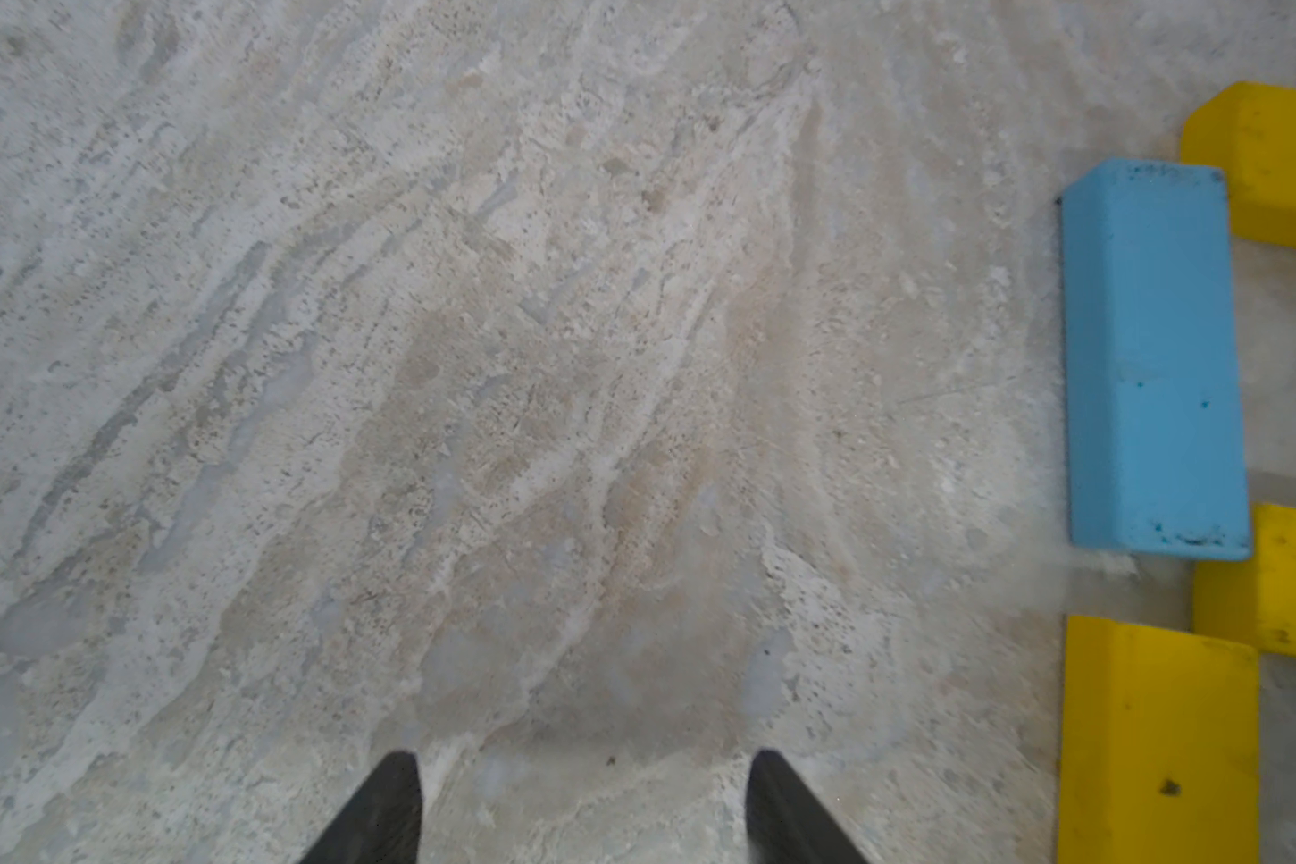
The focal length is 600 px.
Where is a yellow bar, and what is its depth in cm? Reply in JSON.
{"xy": [1159, 708], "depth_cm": 12.5}
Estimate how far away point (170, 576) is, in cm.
14.6
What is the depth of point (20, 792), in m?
0.140
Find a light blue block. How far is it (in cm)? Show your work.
Pixel: (1147, 277)
Edge pixels: (1143, 160), (1162, 553)
Apparent size = √((1162 - 1143)² + (553 - 160)²) = 393 px
True size ≈ 8.6 cm
Distance = focal length × true size / apparent size = 600 × 8.6 / 393 = 13.1 cm
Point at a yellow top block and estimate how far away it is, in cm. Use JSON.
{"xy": [1284, 605], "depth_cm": 12.7}
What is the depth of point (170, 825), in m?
0.138
